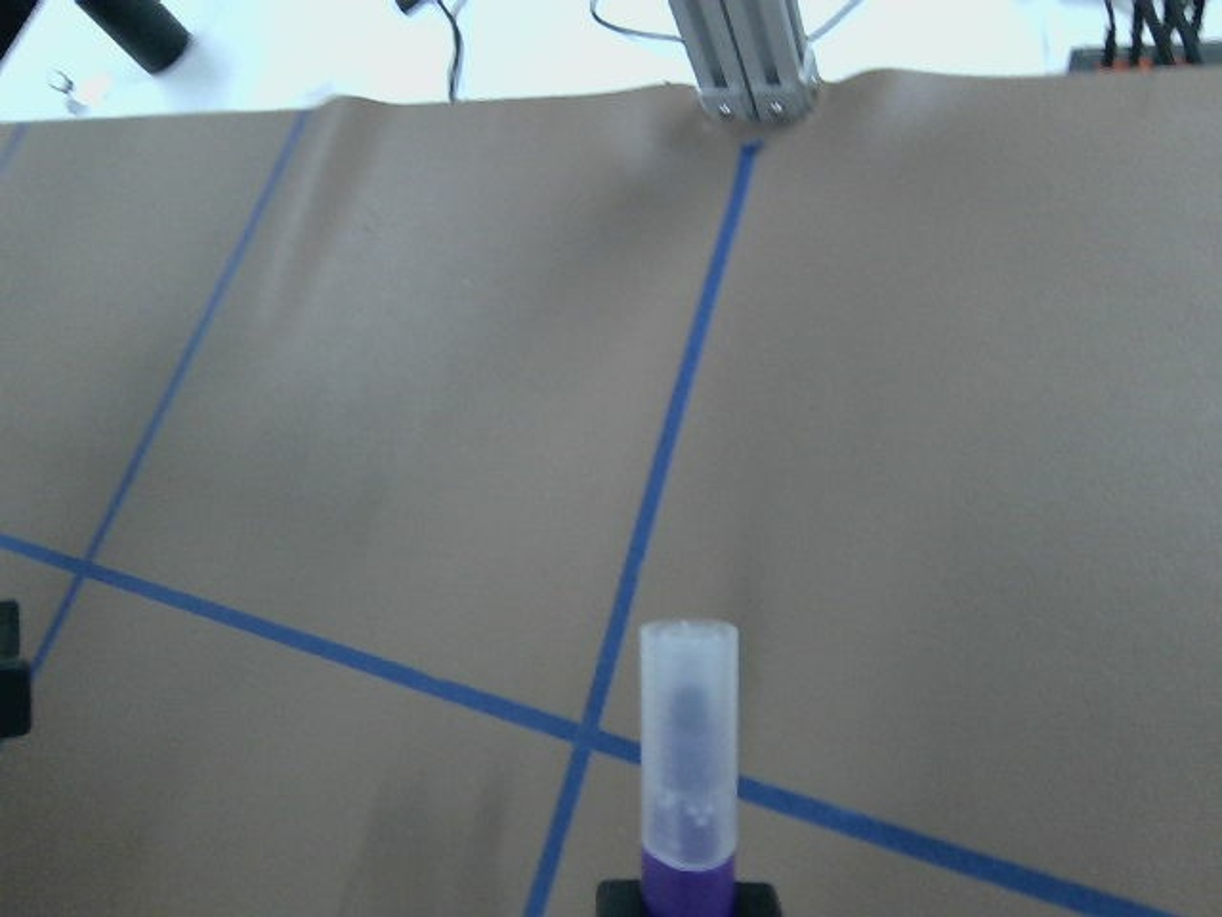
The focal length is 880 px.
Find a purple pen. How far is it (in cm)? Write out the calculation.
Pixel: (690, 658)
Edge pixels: (642, 768), (736, 768)
Span in pixels = 736 - 642 = 94 px
Real span: about 1.7 cm
Depth = focal length * real span / span in pixels = 880 * 1.7 / 94 = 15.9 cm
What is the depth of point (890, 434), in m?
0.445
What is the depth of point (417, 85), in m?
0.909
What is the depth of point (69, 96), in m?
1.183
